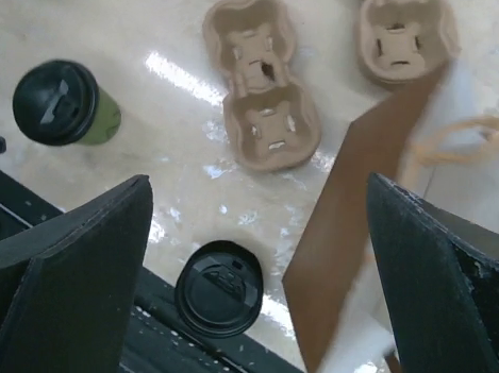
For alignment with the black lid at <218, 288>, what lateral step should the arm take?
A) 2 inches right
B) 2 inches left
B)
Relative to the TCP, is the brown pulp cup carrier at <272, 129> off to the right?
A) No
B) Yes
B)
Tell me how much farther the gripper must advance to line up with the brown pulp cup carrier at <272, 129>.
A) 6 inches
B) 3 inches
C) 17 inches
D) 10 inches
D)
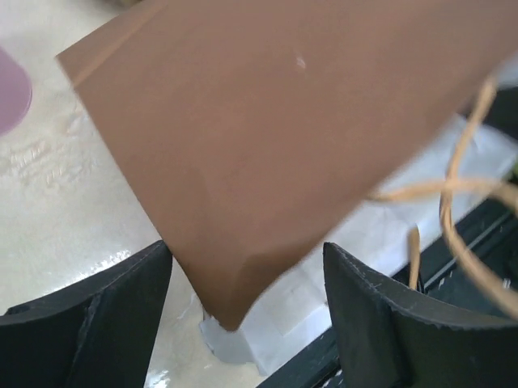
Tell me how much farther the gripper must advance to line up with the brown bag at <251, 119>.
2 inches
